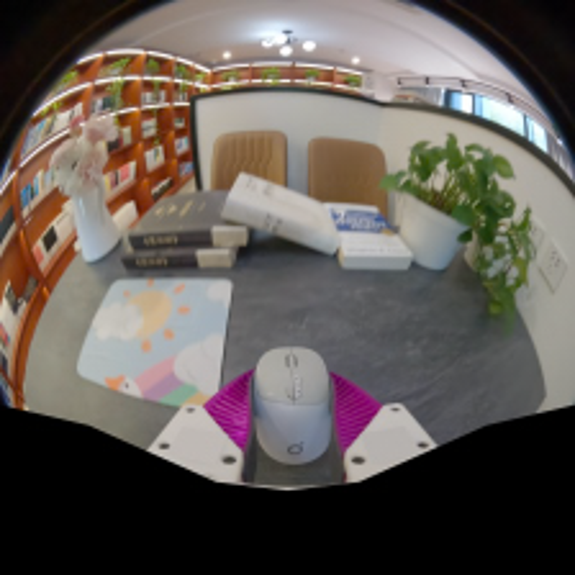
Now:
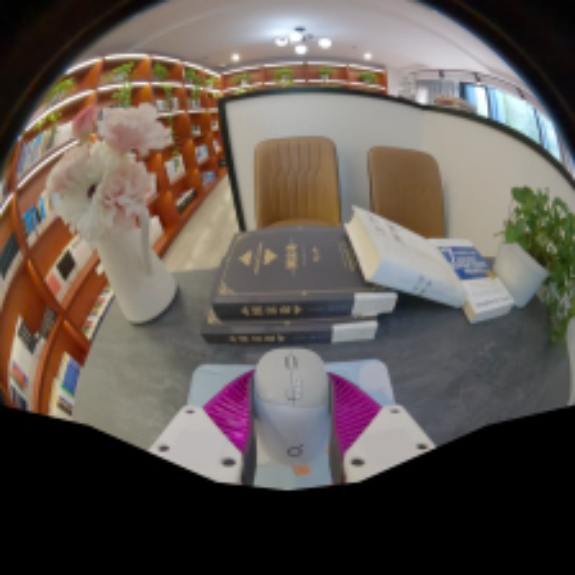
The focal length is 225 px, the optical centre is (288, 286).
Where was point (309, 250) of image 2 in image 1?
[199, 204]
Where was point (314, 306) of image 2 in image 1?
[185, 237]
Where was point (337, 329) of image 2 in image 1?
[200, 254]
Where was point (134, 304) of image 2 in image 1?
[90, 247]
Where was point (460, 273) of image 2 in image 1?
[343, 226]
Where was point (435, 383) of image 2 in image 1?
[276, 305]
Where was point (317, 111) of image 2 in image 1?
[275, 108]
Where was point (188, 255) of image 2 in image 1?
hidden
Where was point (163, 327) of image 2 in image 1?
[103, 262]
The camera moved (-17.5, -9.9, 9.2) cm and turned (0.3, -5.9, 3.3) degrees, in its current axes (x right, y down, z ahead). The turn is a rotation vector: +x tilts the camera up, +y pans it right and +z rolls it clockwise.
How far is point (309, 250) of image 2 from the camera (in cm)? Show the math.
In image 1: (199, 204)
Lens distortion: too large to triangulate
Estimated depth ≈ 33.3 cm
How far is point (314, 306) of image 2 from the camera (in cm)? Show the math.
In image 1: (185, 237)
Lens distortion: too large to triangulate
Estimated depth ≈ 27.4 cm
